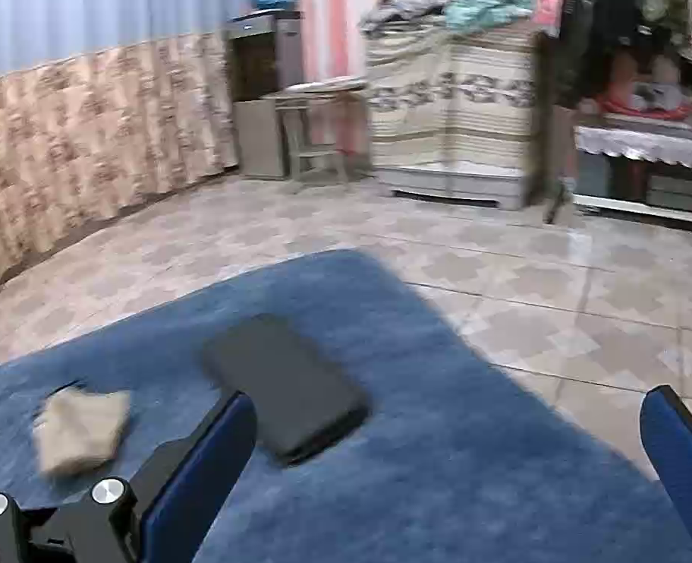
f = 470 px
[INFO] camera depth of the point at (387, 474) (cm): 26.9
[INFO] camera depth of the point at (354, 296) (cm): 44.6
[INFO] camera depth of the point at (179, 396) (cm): 35.5
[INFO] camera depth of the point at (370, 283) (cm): 47.0
